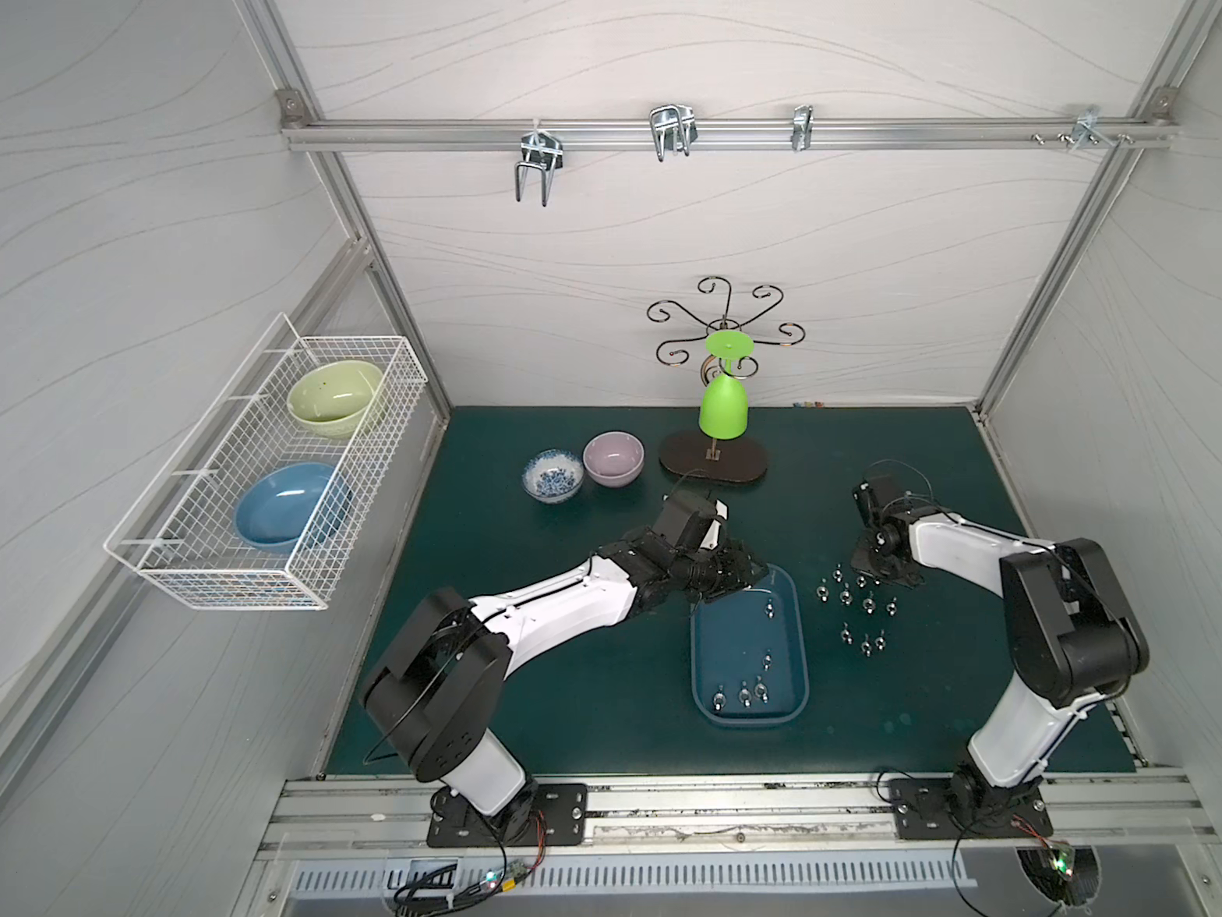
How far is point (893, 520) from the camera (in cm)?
74.0
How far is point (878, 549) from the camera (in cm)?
77.8
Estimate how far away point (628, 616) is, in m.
0.629
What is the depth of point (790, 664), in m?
0.874
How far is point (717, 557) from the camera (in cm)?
76.4
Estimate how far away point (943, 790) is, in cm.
76.6
